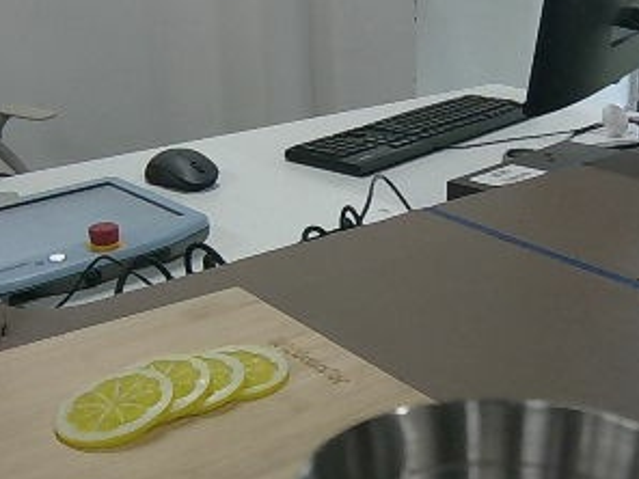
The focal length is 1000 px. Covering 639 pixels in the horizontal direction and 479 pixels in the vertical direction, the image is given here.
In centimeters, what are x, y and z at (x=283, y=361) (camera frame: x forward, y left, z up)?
(55.1, 1.9, -6.7)

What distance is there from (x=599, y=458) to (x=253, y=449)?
0.341m

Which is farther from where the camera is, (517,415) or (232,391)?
(232,391)

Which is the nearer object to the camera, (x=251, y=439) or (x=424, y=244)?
(x=251, y=439)

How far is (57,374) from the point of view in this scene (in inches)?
21.84

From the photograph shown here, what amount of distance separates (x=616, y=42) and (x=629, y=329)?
0.620 metres

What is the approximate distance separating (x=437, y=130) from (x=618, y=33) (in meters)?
0.365

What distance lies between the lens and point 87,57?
8.895ft

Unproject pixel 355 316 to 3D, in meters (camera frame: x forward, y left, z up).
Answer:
(0.655, -0.023, -0.050)

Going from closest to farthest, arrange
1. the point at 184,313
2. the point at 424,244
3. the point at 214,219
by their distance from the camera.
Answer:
the point at 184,313
the point at 424,244
the point at 214,219

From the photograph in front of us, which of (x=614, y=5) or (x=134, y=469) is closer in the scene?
(x=134, y=469)

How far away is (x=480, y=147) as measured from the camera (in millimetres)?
1434

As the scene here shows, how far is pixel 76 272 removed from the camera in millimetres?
962

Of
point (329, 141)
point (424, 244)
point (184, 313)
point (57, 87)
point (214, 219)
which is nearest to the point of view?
point (184, 313)

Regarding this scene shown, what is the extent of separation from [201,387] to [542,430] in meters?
0.375

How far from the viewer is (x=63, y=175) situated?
4.409 feet

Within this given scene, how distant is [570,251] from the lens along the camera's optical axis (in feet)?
2.461

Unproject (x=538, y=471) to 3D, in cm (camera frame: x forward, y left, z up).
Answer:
(15.2, -3.4, -3.6)

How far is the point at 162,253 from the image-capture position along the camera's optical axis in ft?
3.356

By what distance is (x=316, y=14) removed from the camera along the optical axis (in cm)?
270.4

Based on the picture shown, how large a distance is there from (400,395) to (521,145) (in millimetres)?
971

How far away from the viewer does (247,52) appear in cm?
297.1

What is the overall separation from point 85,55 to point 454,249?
6.966ft
